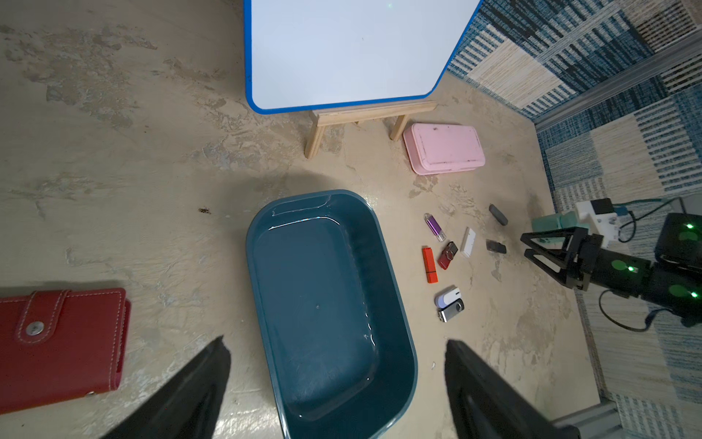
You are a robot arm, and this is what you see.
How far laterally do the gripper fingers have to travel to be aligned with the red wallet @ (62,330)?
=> The lateral offset of the red wallet @ (62,330) from the gripper fingertips is 225mm left.
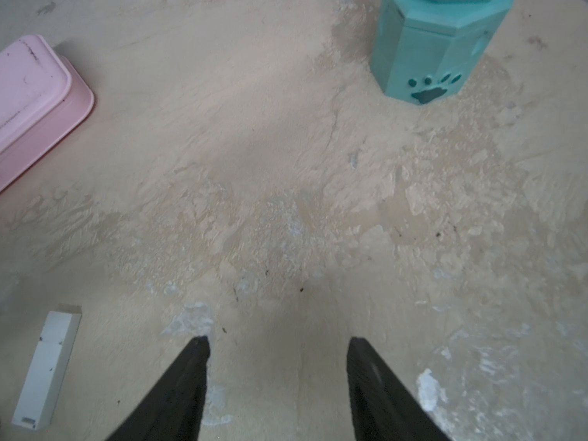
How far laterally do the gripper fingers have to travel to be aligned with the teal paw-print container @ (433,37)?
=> The lateral offset of the teal paw-print container @ (433,37) from the gripper fingertips is 76mm right.
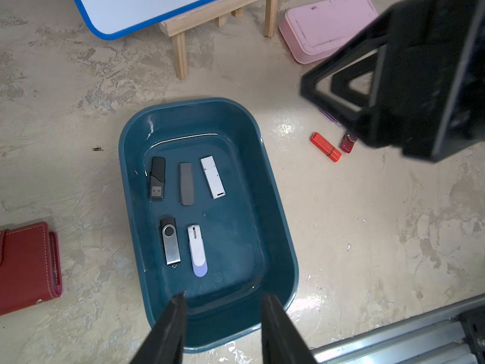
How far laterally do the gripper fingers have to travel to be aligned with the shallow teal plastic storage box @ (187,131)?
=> The lateral offset of the shallow teal plastic storage box @ (187,131) from the gripper fingertips is 55mm left.
